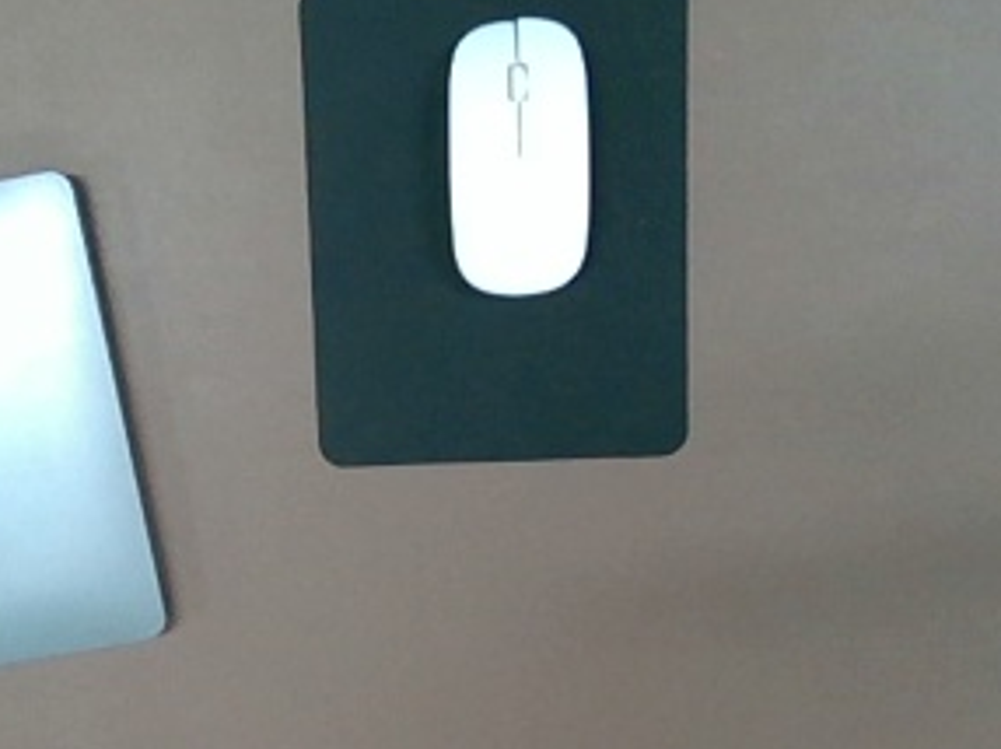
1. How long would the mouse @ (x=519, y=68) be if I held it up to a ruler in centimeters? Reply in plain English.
Tip to tip, the mouse @ (x=519, y=68) measures about 11.3 cm.
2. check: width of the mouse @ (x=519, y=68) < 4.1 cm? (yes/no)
No.
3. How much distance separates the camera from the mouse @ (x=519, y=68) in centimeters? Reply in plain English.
The mouse @ (x=519, y=68) is at a depth of 55.9 cm.
